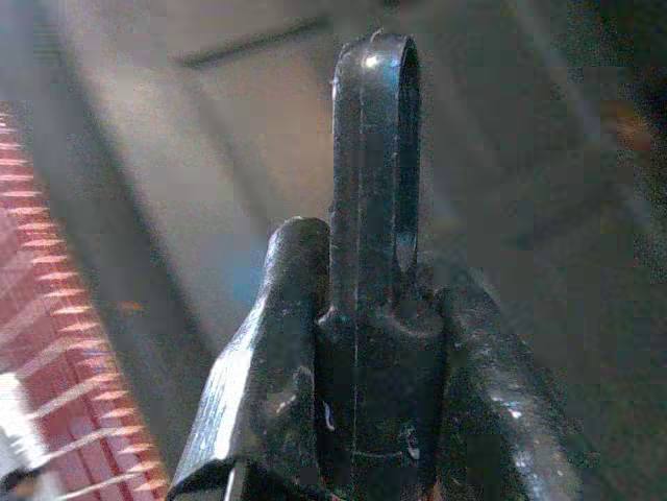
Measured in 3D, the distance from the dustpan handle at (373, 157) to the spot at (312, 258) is 0.027 metres.
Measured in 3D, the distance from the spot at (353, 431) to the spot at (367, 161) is 0.043 metres.
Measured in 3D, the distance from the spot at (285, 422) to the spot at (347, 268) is 0.023 metres.
